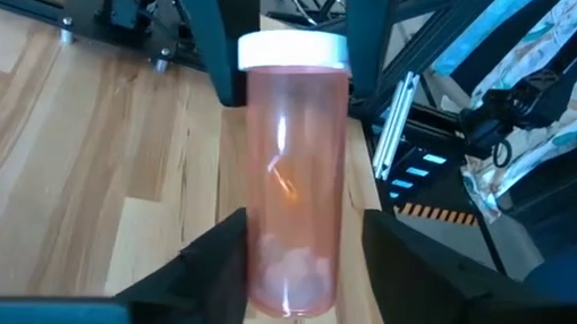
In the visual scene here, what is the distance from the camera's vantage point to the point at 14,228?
28.3 centimetres

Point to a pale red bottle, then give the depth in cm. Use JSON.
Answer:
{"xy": [296, 160], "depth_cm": 9.3}

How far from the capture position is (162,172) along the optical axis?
1.219 feet

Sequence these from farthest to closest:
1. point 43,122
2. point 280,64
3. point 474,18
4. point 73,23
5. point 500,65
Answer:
point 500,65, point 474,18, point 73,23, point 43,122, point 280,64

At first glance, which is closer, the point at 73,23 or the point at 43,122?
the point at 43,122

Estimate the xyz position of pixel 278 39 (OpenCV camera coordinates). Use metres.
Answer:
(-0.002, -0.029, 0.088)

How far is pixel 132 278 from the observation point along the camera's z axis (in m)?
0.30

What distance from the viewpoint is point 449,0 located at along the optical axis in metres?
0.42

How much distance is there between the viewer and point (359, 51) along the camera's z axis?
0.10 metres

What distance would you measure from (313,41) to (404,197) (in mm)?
703

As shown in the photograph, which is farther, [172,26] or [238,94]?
[172,26]

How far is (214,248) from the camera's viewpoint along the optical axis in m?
0.08

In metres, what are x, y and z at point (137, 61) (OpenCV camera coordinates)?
(-0.182, -0.121, 0.438)

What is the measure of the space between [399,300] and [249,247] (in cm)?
3.9

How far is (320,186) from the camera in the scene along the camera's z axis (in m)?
0.10

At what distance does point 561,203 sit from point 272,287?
2.40m

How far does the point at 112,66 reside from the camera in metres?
0.42
